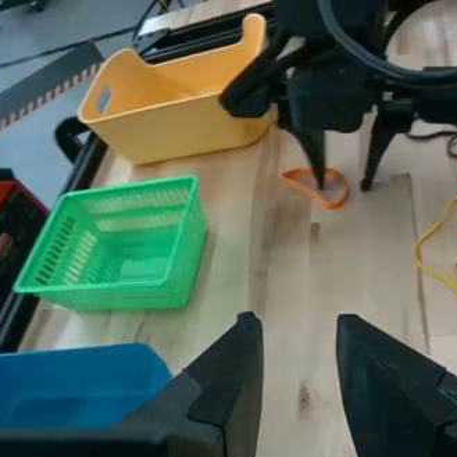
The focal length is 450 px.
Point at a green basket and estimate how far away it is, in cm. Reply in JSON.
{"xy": [114, 256], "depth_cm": 44.3}
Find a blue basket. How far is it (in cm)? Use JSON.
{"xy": [75, 388], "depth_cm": 35.2}
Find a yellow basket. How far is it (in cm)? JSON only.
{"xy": [161, 120], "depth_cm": 44.8}
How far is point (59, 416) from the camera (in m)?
0.35
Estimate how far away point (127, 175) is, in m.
0.52
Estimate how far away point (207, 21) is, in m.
0.65
